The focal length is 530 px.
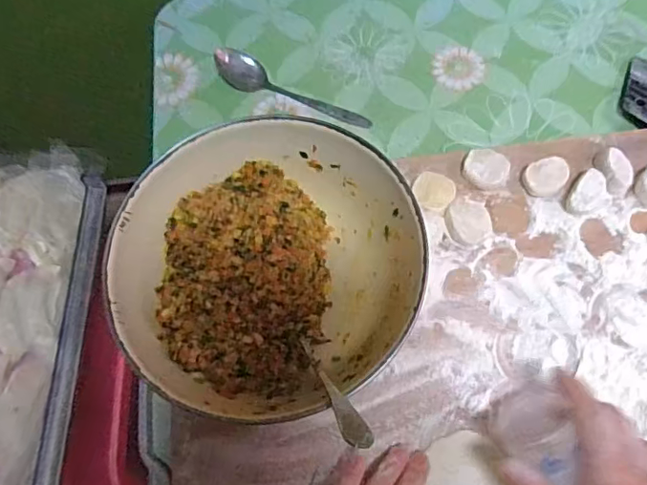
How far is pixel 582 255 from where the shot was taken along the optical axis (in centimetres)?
41.0

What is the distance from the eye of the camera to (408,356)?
39.8 centimetres

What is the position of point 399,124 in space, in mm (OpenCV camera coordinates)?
(71, -109, 488)

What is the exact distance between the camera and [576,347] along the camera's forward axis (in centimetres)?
38.8

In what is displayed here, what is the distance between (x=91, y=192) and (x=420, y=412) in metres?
0.33

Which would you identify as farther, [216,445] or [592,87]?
[592,87]

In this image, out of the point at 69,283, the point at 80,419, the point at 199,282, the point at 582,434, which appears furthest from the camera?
the point at 80,419

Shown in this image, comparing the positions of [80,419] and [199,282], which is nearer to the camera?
[199,282]

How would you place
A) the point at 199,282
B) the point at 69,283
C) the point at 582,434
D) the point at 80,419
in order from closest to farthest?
the point at 582,434 → the point at 199,282 → the point at 69,283 → the point at 80,419

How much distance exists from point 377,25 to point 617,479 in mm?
439

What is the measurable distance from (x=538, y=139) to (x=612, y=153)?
0.227 feet

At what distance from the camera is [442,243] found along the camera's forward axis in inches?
16.82

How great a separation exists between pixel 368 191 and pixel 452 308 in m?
0.11

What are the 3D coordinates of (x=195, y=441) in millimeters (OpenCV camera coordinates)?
(-91, 143, 393)

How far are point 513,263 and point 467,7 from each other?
27.7 cm

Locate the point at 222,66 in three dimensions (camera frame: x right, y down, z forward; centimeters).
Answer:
(-9.3, -16.3, 50.5)

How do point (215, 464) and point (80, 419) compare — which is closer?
point (215, 464)

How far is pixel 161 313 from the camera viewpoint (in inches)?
14.44

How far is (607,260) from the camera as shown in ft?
1.33

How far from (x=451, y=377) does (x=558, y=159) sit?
20.0 cm

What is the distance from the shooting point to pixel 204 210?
15.59 inches

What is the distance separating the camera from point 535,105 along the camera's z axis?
0.48 metres

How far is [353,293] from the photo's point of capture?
1.369ft
